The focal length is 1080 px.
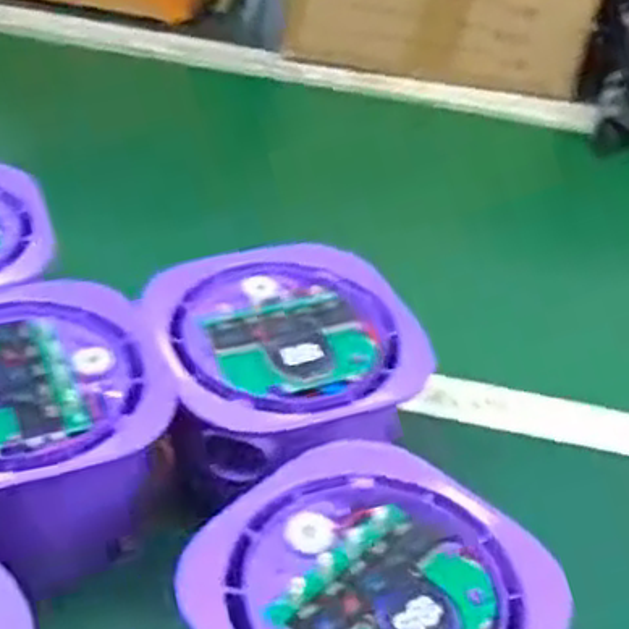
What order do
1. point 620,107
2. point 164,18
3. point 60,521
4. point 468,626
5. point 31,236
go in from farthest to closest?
point 164,18 → point 620,107 → point 31,236 → point 60,521 → point 468,626

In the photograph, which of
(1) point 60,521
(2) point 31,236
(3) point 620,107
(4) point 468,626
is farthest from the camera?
(3) point 620,107

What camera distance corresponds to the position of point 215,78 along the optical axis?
1050 millimetres

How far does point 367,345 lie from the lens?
1.880 feet

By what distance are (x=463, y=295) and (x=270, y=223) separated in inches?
8.09

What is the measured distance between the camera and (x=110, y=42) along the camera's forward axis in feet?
3.580

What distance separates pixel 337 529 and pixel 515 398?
0.251m

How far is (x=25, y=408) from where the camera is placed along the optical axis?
1.691 ft

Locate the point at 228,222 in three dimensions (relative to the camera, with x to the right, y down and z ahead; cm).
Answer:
(-8.9, -9.6, 111.1)

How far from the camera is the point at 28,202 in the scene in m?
0.651

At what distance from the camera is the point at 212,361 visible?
0.553 meters

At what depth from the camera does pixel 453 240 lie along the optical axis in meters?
1.042

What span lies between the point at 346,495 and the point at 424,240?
0.583 m

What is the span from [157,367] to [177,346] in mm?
18

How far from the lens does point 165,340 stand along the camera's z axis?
1.842 feet

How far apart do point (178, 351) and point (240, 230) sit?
56.3cm

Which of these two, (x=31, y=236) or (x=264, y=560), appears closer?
(x=264, y=560)

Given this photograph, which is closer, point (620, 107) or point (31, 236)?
point (31, 236)

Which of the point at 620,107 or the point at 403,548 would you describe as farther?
the point at 620,107

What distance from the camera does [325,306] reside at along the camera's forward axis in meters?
0.589

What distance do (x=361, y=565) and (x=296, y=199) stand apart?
64.5 cm

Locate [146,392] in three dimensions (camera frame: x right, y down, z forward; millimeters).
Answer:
(-83, 38, 535)

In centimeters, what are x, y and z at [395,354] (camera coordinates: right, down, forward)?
(4.3, 2.1, 57.4)
